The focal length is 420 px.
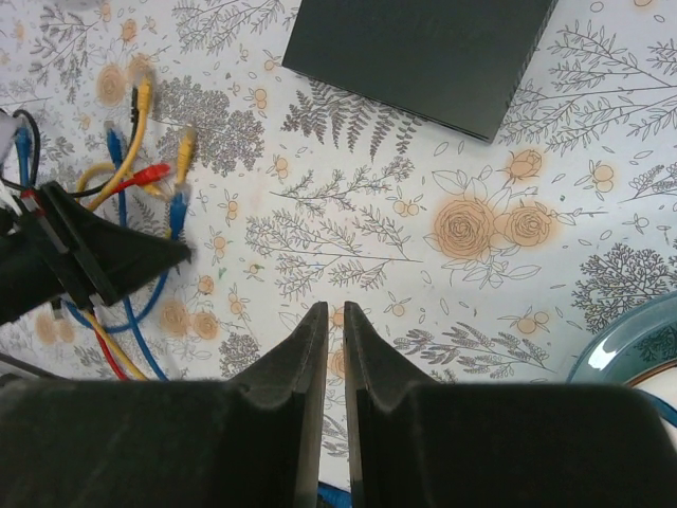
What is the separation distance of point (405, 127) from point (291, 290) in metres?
0.159

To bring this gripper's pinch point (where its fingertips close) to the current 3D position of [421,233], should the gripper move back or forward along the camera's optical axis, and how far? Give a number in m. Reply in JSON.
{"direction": "forward", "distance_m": 0.151}

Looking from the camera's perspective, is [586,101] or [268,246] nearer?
[586,101]

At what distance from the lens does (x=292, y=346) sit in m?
0.102

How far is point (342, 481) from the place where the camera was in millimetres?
354

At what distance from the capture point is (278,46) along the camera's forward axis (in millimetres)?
328

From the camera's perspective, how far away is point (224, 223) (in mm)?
371

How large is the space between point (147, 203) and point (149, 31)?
0.521 feet

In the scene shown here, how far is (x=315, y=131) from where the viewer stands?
324mm

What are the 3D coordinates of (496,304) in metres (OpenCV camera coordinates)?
(0.109, 0.031, 0.285)

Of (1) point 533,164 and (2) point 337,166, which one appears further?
(2) point 337,166

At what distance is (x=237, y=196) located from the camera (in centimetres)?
36.1

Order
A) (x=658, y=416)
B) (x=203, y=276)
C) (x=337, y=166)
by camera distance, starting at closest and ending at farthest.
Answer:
(x=658, y=416)
(x=337, y=166)
(x=203, y=276)

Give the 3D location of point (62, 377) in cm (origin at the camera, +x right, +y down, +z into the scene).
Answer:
(-33.6, 14.4, 50.0)

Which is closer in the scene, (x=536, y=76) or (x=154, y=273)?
(x=536, y=76)

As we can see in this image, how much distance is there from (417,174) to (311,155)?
0.284ft

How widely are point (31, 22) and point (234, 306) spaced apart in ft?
1.271

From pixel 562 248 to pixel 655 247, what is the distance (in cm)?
4.9

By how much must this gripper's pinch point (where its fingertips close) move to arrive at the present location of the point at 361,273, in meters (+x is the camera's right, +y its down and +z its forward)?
(0.019, -0.008, 0.174)

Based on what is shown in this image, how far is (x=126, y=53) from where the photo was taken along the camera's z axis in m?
0.394

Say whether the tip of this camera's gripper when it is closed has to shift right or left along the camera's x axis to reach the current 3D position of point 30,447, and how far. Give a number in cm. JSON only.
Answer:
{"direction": "left", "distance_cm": 2.2}

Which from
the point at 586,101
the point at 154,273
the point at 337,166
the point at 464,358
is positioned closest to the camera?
the point at 586,101

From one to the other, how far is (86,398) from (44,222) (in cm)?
31.9

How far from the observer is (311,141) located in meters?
0.327

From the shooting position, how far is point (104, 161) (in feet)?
1.391

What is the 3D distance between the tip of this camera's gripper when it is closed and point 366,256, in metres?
0.173

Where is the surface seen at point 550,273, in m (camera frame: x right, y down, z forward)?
(0.138, 0.010, 0.269)
